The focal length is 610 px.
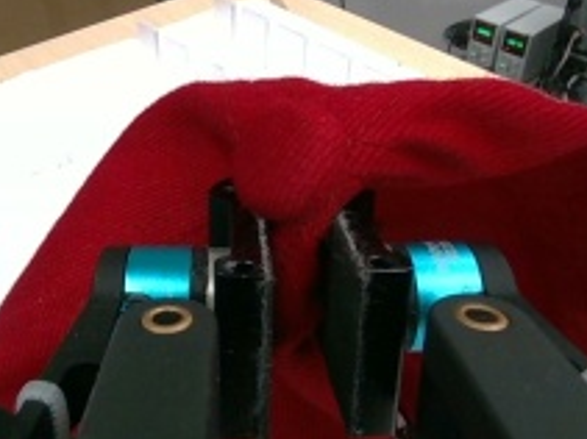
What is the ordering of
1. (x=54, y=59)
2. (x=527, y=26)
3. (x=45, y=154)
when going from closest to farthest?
(x=45, y=154)
(x=54, y=59)
(x=527, y=26)

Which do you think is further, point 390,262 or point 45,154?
point 45,154

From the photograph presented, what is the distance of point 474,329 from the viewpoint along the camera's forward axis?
70 mm

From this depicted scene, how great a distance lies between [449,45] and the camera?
196.0 cm

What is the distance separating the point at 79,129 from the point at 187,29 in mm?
175

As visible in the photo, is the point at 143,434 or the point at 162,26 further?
the point at 162,26

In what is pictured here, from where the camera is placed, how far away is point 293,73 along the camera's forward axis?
0.485 metres

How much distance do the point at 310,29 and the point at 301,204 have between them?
0.487 metres

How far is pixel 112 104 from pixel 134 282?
40.0 centimetres

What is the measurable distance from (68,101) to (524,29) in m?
1.509

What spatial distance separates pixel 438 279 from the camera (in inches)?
3.23

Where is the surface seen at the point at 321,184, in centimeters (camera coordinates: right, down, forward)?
(0.4, -0.5, 9.2)

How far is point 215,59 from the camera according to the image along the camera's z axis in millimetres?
500

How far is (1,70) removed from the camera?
528 millimetres

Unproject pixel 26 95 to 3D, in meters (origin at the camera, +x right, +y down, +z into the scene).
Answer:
(-0.214, -0.099, 0.460)

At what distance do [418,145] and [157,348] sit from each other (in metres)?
0.059

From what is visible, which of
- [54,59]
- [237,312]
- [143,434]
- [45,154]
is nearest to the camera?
[143,434]

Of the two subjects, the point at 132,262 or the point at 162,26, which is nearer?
the point at 132,262

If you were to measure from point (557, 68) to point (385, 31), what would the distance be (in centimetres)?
116.8

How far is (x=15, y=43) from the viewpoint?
1.811 metres

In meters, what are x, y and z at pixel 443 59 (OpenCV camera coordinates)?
(0.127, -0.138, 0.535)

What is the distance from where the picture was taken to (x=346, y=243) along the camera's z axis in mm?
89

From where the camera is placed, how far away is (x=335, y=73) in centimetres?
48.7
